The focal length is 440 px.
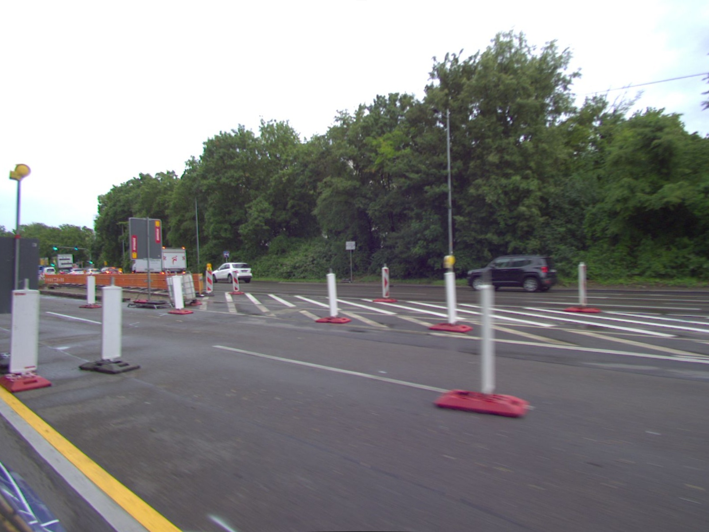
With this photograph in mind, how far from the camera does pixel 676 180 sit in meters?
21.1

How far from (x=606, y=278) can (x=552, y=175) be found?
6.99 metres

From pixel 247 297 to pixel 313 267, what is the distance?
1485 cm

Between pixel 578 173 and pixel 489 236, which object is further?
pixel 578 173

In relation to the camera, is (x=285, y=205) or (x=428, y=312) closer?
(x=428, y=312)

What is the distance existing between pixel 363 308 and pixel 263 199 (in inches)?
1301

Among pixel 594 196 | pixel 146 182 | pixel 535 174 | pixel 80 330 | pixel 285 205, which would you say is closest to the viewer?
pixel 80 330

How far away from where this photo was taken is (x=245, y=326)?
38.7 ft

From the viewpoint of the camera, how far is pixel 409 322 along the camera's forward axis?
11.0 m

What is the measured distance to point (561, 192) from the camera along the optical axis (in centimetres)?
2453

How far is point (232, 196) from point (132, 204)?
35949 millimetres

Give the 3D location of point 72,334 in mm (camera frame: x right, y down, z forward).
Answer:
(-7123, 1670, 11323)

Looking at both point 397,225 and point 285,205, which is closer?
point 397,225

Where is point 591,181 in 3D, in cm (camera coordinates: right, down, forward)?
(1325, -461, 2436)

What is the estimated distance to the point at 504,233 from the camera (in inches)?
990

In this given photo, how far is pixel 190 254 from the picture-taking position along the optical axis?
57753mm

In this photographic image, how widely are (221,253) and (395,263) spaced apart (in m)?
26.0

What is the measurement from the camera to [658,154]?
20.7m

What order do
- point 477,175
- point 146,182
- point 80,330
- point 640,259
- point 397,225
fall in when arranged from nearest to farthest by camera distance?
1. point 80,330
2. point 640,259
3. point 477,175
4. point 397,225
5. point 146,182

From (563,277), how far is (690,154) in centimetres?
987

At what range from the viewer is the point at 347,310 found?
13965mm

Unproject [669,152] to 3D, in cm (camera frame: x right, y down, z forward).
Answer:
(1439, -503, 1987)

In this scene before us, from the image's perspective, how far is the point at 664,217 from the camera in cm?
2136
